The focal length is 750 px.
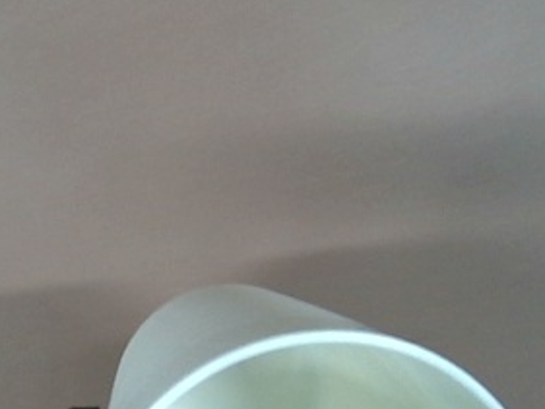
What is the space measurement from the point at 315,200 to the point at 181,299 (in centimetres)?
6.2

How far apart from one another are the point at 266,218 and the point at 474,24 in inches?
3.87

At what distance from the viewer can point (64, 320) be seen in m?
0.25

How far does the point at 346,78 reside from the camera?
0.870 ft

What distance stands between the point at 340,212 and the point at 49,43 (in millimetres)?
115

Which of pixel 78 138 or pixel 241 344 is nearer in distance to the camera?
pixel 241 344

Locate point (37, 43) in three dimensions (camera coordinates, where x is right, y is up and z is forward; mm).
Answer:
(-79, 54, 243)

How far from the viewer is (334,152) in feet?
0.87

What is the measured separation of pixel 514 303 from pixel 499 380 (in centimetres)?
2.8

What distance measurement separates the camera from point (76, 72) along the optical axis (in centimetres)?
24.7

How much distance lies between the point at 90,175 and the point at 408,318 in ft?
0.40

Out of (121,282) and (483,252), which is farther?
(483,252)

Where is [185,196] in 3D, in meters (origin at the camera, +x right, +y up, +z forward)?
(-0.030, 0.003, 0.257)

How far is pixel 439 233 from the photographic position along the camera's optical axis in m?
0.28

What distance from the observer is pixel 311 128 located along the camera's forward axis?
10.40 inches

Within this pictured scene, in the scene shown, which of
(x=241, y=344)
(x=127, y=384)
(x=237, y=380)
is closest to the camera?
(x=241, y=344)

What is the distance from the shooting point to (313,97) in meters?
0.26

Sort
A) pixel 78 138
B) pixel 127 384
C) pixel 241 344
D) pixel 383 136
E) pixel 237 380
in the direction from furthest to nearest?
pixel 383 136, pixel 78 138, pixel 237 380, pixel 127 384, pixel 241 344

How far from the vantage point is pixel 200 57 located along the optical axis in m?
0.26

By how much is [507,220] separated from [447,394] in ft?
0.45

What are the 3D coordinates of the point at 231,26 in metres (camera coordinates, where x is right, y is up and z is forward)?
(-0.014, 0.061, 0.256)

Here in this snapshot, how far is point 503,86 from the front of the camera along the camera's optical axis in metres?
0.28

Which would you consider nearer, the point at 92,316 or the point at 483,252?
the point at 92,316
